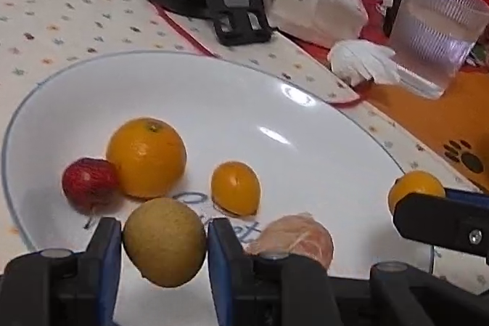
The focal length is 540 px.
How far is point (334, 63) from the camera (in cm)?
44.3
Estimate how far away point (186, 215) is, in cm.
15.6
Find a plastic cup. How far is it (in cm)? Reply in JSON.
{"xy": [440, 22], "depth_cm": 43.7}
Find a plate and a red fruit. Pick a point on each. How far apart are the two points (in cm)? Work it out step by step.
Plate: at (315, 163), depth ≈ 30.6 cm
Red fruit: at (90, 182), depth ≈ 23.6 cm
Gap in the image plane ≈ 12.0 cm
Depth gap = 30.6 - 23.6 = 7.0 cm
Total distance = sqrt(gap in the image plane^2 + depth gap^2) = sqrt(12.0^2 + 7.0^2) = 13.9 cm
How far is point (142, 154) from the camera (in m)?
0.250
